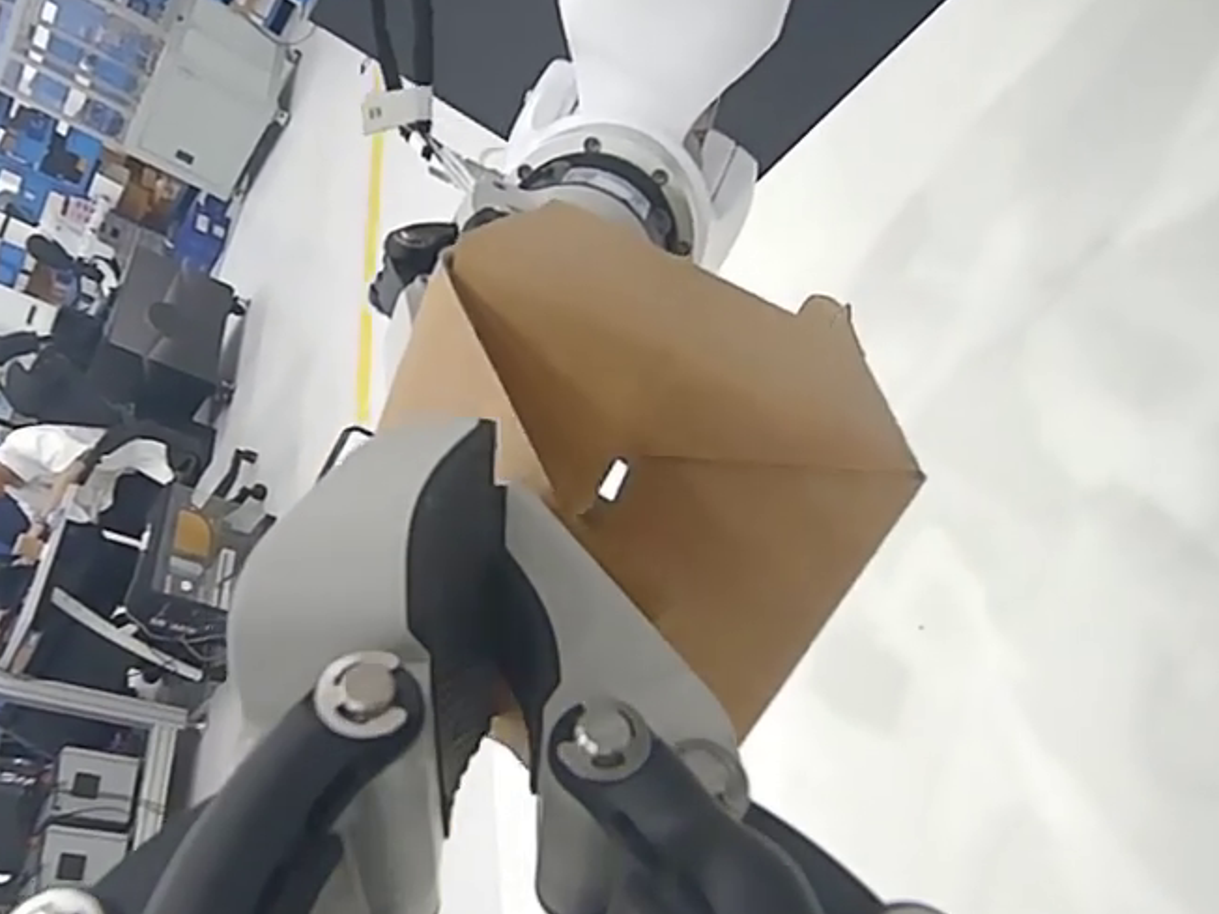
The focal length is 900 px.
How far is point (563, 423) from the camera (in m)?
0.147
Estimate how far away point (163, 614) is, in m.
3.055
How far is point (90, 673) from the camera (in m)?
3.254
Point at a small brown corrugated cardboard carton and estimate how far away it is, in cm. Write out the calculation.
Pixel: (746, 419)
Edges: (465, 239), (855, 577)
Apparent size = sqrt((855 - 465)**2 + (577 - 239)**2) = 516 px
Actual size ~ 9.4 cm
Depth = focal length * actual size / apparent size = 900 * 9.4 / 516 = 16.4 cm
